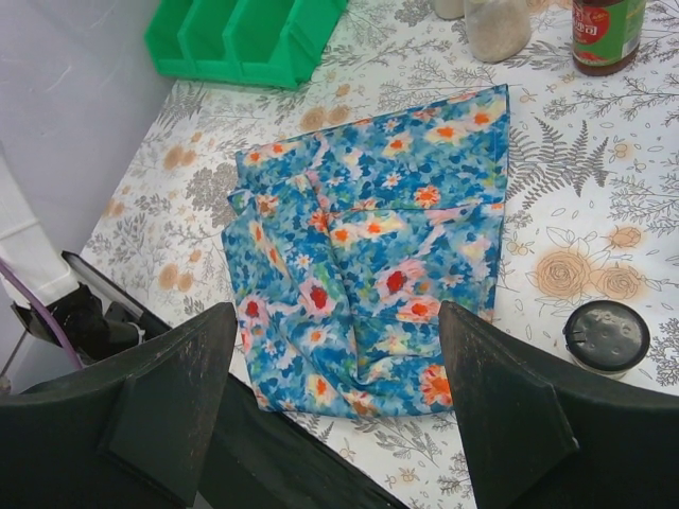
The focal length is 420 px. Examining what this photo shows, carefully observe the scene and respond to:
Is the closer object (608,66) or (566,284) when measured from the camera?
(566,284)

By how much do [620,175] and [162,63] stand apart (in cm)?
73.1

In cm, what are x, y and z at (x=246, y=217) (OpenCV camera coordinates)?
(-11.3, -5.0, 50.5)

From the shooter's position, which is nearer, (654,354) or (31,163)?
(654,354)

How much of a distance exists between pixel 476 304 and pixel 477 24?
283mm

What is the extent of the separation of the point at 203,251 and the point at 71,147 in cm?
35.6

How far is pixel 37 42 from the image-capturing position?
2.094 feet

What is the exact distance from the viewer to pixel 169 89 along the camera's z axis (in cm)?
80.9

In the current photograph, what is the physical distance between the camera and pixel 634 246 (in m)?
0.332

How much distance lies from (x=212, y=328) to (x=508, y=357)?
3.21 inches

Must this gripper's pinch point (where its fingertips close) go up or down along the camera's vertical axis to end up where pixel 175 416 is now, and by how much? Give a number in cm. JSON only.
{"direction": "down", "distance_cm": 1.7}

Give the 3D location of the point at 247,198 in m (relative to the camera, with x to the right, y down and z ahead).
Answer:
(-0.115, -0.075, 0.519)

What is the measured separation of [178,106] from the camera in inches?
29.26

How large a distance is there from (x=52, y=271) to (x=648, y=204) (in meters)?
0.597

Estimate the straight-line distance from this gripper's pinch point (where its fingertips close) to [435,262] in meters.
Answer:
0.257

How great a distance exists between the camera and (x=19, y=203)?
436 millimetres

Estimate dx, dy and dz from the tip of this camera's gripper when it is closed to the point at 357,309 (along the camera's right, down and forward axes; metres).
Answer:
(0.019, 0.032, 0.277)

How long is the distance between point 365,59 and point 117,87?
47.6cm

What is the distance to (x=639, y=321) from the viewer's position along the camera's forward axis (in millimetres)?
228

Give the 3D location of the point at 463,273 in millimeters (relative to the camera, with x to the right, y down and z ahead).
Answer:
(113, 13, 382)

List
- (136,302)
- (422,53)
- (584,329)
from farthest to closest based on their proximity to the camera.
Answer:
(136,302) → (422,53) → (584,329)

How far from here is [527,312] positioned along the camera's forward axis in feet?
1.165

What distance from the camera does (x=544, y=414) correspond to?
0.074m

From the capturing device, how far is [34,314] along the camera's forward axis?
45.5 cm

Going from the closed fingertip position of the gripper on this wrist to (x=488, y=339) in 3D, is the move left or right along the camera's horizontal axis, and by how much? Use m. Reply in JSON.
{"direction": "right", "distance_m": 0.039}

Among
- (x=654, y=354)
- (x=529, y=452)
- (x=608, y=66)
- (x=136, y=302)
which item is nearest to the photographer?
(x=529, y=452)

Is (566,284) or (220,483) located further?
(220,483)
